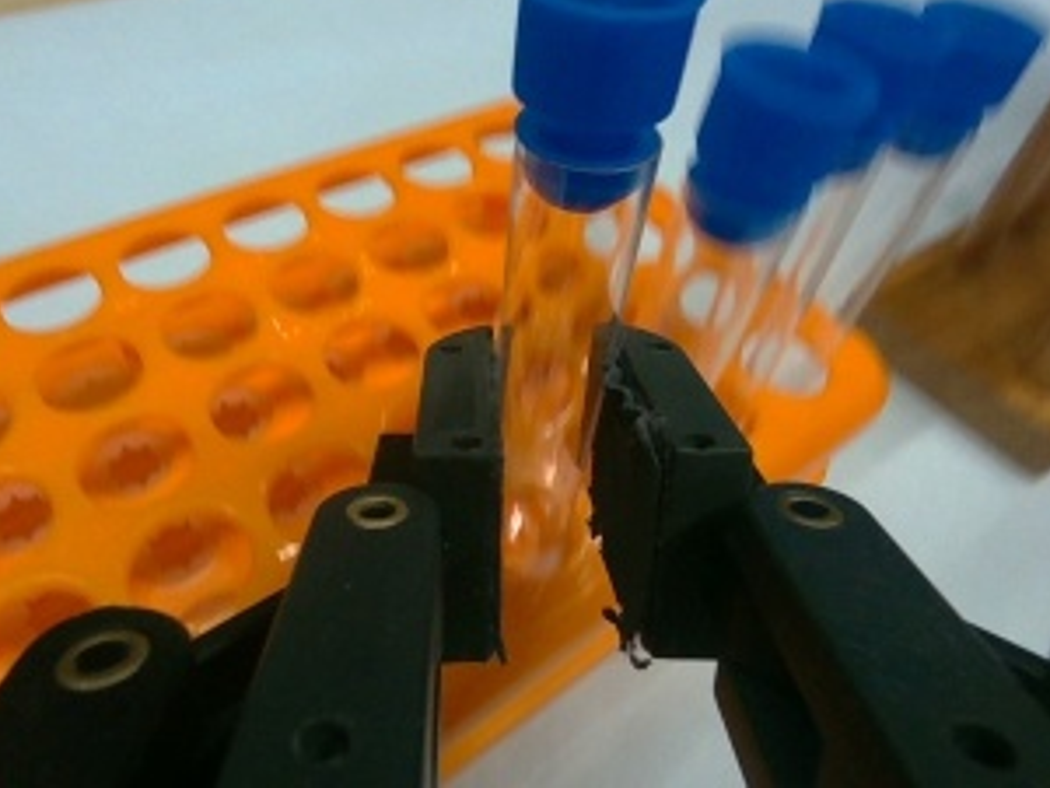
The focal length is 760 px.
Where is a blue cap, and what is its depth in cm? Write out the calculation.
Pixel: (582, 57)
Edge pixels: (516, 75), (677, 86)
Span in the image = √((677 - 516)² + (86 - 75)²) = 161 px
True span ≈ 1.2 cm
Depth = focal length · true span / span in the image = 760 · 1.2 / 161 = 5.7 cm
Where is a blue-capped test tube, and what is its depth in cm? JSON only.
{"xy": [607, 113], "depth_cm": 5.5}
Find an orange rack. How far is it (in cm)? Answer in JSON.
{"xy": [50, 439], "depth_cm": 12.7}
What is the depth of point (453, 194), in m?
0.179
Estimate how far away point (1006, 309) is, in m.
0.217
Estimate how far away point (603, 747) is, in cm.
14.5
